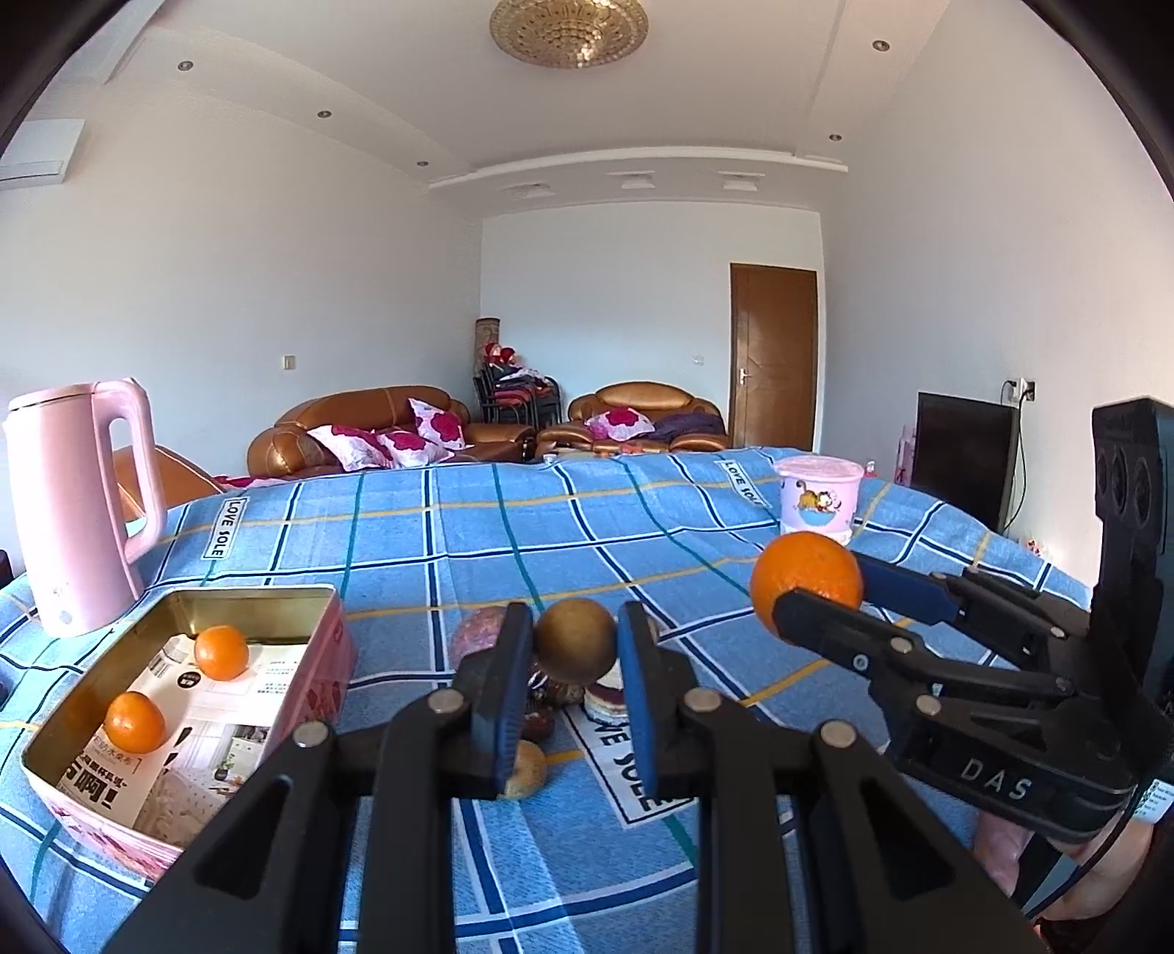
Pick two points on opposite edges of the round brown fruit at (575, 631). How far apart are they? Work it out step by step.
True size: about 2.4 cm
Edge pixels: (575, 598), (575, 684)
Size in pixels = 684 - 598 = 86 px
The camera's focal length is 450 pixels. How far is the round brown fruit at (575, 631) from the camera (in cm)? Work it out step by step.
Distance = focal length * true size / size in pixels = 450 * 2.4 / 86 = 12.6 cm
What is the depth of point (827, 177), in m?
2.591
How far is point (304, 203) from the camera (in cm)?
205.4
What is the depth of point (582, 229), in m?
3.940
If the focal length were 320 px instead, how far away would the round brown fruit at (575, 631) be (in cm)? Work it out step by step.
Distance = focal length * true size / size in pixels = 320 * 2.4 / 86 = 8.9 cm
